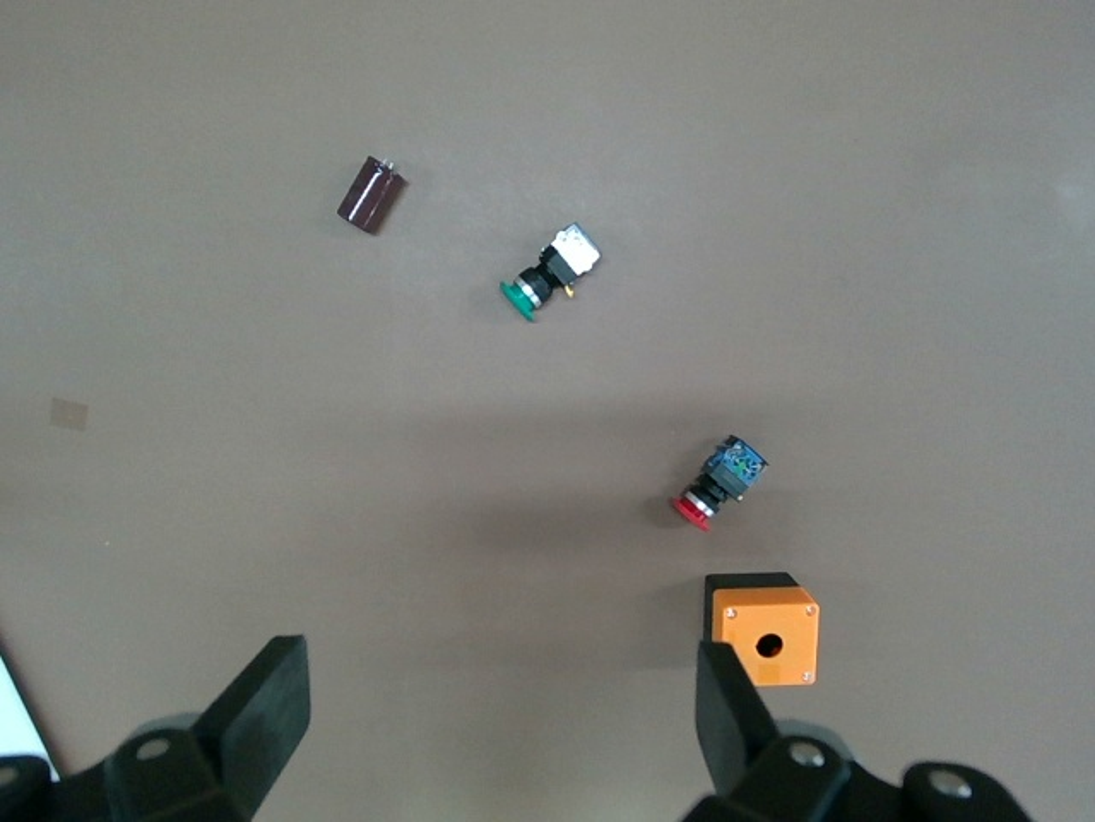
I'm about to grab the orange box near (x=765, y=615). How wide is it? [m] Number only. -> 0.089
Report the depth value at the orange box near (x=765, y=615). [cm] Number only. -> 52.4
